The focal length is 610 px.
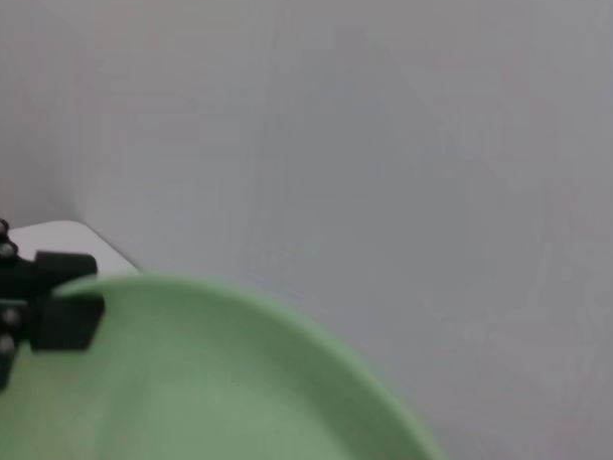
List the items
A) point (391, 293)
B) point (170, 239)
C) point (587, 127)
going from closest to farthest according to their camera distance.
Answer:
point (587, 127), point (391, 293), point (170, 239)

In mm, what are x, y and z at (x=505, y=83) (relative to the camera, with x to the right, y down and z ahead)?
(106, -78, 326)

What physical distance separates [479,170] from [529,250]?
5.3cm

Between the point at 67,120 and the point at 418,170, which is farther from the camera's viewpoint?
the point at 67,120

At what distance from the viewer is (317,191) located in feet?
1.43

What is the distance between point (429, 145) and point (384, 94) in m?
0.04

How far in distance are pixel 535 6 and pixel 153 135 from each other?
1.153ft

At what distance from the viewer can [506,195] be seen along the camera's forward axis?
1.121 ft

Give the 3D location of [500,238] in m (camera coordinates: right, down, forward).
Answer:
(0.112, 0.005, 0.351)

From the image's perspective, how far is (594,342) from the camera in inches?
13.06

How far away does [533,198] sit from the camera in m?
0.33

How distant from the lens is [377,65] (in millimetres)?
376

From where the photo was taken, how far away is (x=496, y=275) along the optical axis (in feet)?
1.18

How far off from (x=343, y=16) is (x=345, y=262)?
166 mm

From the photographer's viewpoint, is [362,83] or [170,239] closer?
[362,83]

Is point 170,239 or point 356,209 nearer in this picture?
point 356,209

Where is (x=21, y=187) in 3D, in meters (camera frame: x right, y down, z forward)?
(-0.347, -0.052, 0.752)

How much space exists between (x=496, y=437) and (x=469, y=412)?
0.071ft

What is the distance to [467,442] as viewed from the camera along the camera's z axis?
0.41 m

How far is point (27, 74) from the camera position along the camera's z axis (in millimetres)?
666

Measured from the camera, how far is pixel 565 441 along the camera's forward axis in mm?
360

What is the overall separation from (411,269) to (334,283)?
0.232 ft

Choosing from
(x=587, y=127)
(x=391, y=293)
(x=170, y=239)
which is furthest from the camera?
(x=170, y=239)
